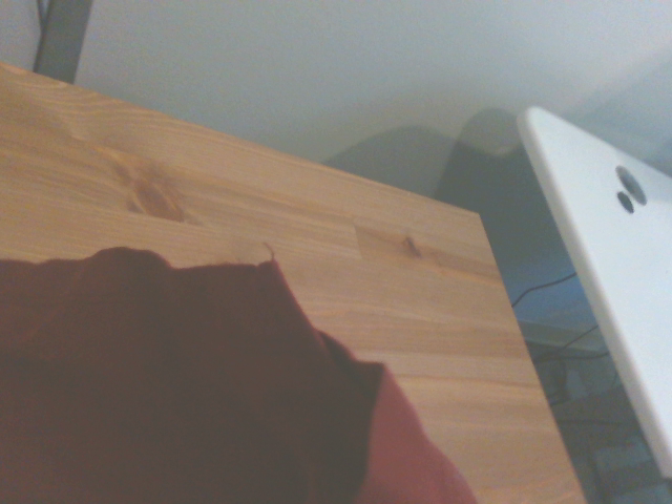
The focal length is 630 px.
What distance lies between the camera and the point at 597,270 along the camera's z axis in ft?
2.463

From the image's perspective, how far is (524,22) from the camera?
88.4 cm

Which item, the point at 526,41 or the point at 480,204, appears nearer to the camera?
the point at 526,41

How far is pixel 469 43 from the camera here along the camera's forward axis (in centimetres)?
89.3

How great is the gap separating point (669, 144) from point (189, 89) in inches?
36.36

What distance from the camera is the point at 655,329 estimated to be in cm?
76.3

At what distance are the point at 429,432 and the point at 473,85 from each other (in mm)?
669

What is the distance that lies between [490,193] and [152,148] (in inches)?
36.68

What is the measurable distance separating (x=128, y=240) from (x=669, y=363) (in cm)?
63.5

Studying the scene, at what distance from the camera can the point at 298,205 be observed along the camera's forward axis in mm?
482

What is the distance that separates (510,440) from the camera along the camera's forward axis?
0.497 metres

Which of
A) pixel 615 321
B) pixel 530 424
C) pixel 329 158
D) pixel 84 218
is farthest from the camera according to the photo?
pixel 329 158

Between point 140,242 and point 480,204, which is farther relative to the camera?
point 480,204

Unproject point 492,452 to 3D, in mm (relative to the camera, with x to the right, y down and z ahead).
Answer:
(119, 144, 477)

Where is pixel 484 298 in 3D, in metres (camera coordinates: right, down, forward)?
(0.138, 0.036, 0.578)

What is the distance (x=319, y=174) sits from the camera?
51.7 cm

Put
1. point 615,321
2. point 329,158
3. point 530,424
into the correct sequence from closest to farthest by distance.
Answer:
point 530,424, point 615,321, point 329,158

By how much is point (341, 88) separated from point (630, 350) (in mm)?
509

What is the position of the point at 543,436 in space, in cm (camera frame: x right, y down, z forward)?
(17.3, 14.6, 52.7)

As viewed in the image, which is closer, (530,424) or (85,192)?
(85,192)

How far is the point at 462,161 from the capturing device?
3.721ft

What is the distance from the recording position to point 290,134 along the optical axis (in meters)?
0.971

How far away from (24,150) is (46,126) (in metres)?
0.024
